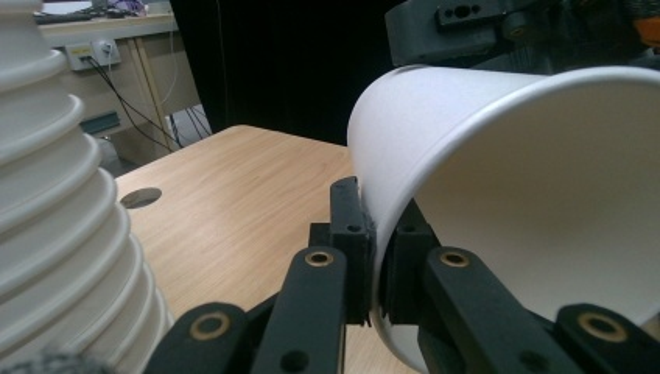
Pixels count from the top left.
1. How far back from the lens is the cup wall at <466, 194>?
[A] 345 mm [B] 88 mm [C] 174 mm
C
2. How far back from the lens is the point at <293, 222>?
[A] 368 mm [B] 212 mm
A
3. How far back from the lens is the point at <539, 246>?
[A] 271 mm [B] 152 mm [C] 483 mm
B
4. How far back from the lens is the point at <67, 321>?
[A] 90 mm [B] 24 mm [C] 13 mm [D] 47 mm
A
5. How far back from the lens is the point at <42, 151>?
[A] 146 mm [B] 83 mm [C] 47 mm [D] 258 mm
B
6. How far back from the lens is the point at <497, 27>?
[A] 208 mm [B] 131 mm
B
